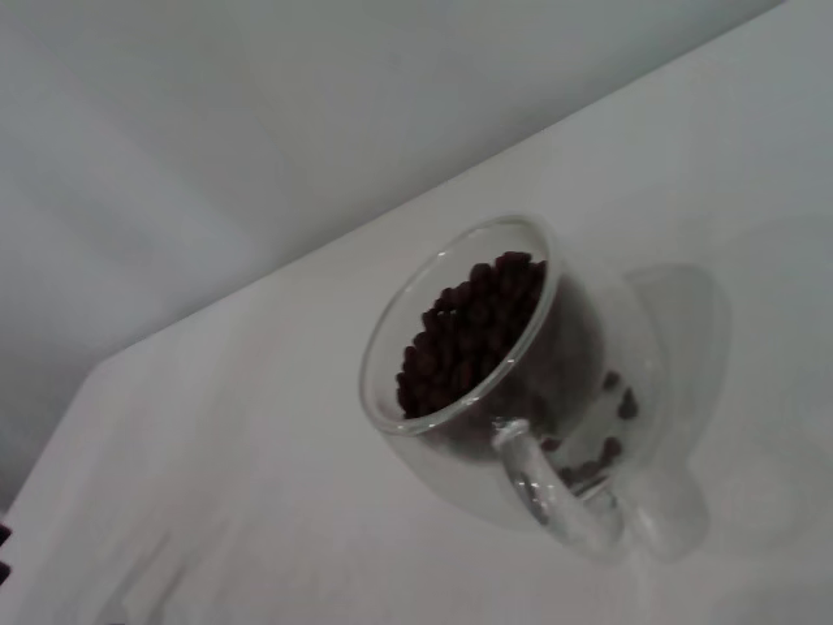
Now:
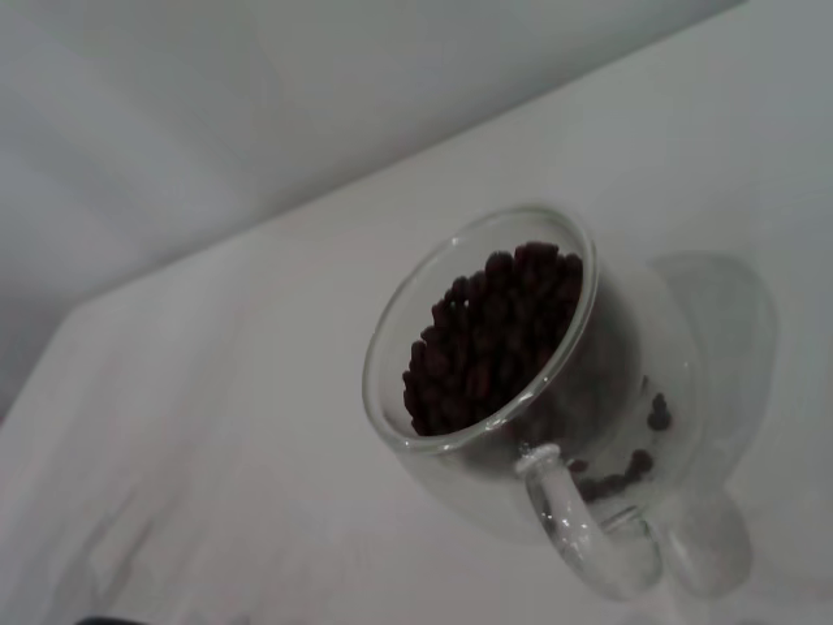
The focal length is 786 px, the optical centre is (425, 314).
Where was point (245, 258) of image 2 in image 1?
[259, 304]
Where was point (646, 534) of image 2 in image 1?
[614, 505]
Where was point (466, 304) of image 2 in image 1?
[453, 312]
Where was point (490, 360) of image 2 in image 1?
[472, 356]
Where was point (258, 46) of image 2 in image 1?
[269, 106]
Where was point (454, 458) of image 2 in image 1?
[440, 441]
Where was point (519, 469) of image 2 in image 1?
[496, 444]
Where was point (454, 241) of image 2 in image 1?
[442, 255]
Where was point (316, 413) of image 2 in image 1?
[325, 436]
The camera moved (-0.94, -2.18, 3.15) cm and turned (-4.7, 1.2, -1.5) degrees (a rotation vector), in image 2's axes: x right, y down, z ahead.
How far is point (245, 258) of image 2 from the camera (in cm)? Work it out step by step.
Match in image 1: (259, 304)
Lens distortion: small
Without the rotation = (259, 304) rotated by (4.7, -1.2, 1.5) degrees = (242, 234)
Parallax in y = 234 - 258 = -24 px
Pixels from centre = 234 - 314 = -80 px
Depth = (focal length * move down - pixels from centre * move ahead) / parallax = (786 * (-2.18) - (-80) * 3.15) / (-24) = (-1713.48 - (-252)) / (-24) = -1461.48 / (-24) = 60.9 cm
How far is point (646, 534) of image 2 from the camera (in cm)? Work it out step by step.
Match in image 1: (614, 505)
Lens distortion: small
Without the rotation = (614, 505) rotated by (4.7, -1.2, 1.5) degrees = (590, 442)
Parallax in y = 442 - 534 = -92 px
Pixels from centre = 442 - 314 = 128 px
Depth = (focal length * move down - pixels from centre * move ahead) / parallax = (786 * (-2.18) - 128 * 3.15) / (-92) = (-1713.48 - 403.2) / (-92) = -2116.68 / (-92) = 23.0 cm
